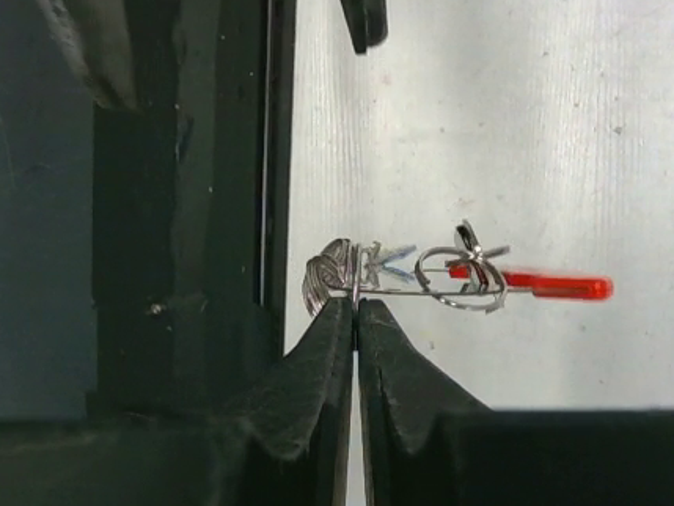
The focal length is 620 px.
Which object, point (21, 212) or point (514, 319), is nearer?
point (514, 319)

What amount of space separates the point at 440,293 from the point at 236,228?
0.156 meters

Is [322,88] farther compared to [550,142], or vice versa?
[322,88]

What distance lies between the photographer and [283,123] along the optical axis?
17.53 inches

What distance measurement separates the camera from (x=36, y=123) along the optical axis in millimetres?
491

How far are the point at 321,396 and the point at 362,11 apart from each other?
61mm

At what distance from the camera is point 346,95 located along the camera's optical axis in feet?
1.417

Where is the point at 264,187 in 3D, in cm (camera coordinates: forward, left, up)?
(45.2, 5.2, 4.8)

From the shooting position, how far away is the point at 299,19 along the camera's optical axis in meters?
0.436

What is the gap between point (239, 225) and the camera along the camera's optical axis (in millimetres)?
458

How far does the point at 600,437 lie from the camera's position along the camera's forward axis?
32 millimetres

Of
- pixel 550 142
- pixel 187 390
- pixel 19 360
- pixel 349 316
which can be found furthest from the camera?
pixel 19 360

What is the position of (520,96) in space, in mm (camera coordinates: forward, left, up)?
(404, -123, 104)

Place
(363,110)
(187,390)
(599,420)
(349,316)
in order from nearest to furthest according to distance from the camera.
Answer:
(599,420)
(349,316)
(363,110)
(187,390)

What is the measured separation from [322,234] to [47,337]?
0.793ft

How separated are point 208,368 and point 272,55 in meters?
0.236

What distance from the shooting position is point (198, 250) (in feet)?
1.531

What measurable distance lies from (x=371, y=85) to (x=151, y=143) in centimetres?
17.2

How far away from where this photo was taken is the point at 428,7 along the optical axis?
0.414 metres

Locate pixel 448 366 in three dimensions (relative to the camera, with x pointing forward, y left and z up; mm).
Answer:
(430, -78, -79)

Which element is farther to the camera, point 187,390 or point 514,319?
point 187,390

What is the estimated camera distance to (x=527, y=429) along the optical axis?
0.108ft

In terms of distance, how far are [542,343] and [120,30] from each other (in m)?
0.368
